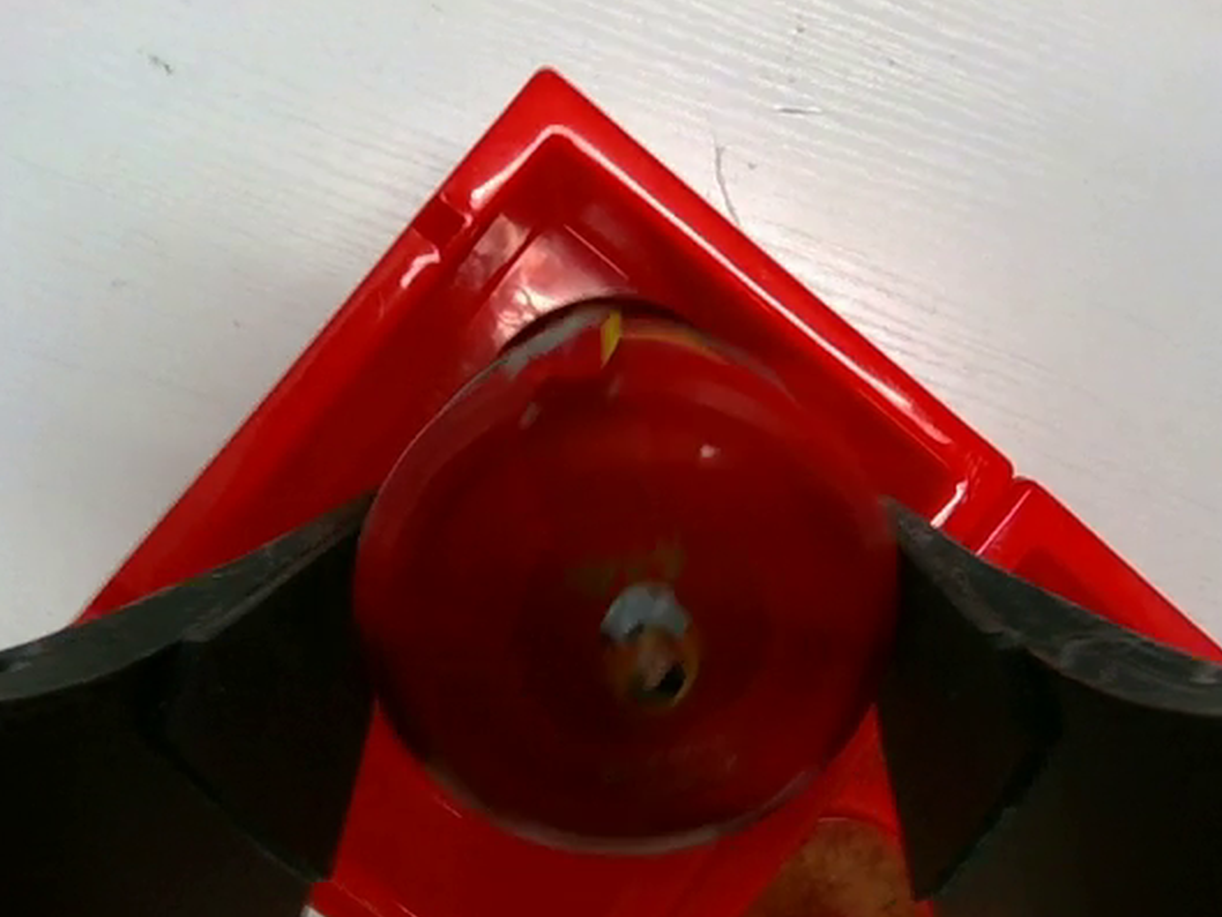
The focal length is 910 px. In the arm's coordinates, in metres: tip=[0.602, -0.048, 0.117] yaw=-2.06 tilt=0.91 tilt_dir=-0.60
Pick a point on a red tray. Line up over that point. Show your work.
Red tray: pixel (560, 211)
Where the gripper would land: (624, 512)
Offset right in the picture: about -0.010 m
Offset up in the picture: about 0.056 m
Picture right, in the arm's axes = (cos(yaw), sin(yaw)) = (cos(-2.06), sin(-2.06)) = (-0.470, -0.883)
Picture up, in the arm's axes = (-sin(yaw), cos(yaw)) = (0.883, -0.470)
Move = offset right * picture right + offset up * picture up = -0.010 * (-0.470, -0.883) + 0.056 * (0.883, -0.470) = (0.054, -0.017) m
New position = tip + move = (0.602, -0.048) + (0.054, -0.017) = (0.656, -0.065) m
Length of the move = sqrt(0.054^2 + (-0.017)^2) = 0.057 m
Already lined up (within 0.02 m)? 0.057 >= 0.02, so no
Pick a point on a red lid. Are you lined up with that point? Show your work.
Red lid: pixel (624, 573)
Where the gripper would land: (624, 512)
Offset right in the picture: about -0.006 m
Offset up in the picture: about -0.001 m
Picture right, in the arm's axes = (cos(yaw), sin(yaw)) = (cos(-2.06), sin(-2.06)) = (-0.470, -0.883)
Picture up, in the arm's axes = (-sin(yaw), cos(yaw)) = (0.883, -0.470)
Move = offset right * picture right + offset up * picture up = -0.006 * (-0.470, -0.883) + (-0.001) * (0.883, -0.470) = (0.002, 0.006) m
New position = tip + move = (0.602, -0.048) + (0.002, 0.006) = (0.604, -0.042) m
Length of the move = sqrt(0.002^2 + 0.006^2) = 0.006 m
Lined up (within 0.02 m)? 0.006 < 0.02, so yes
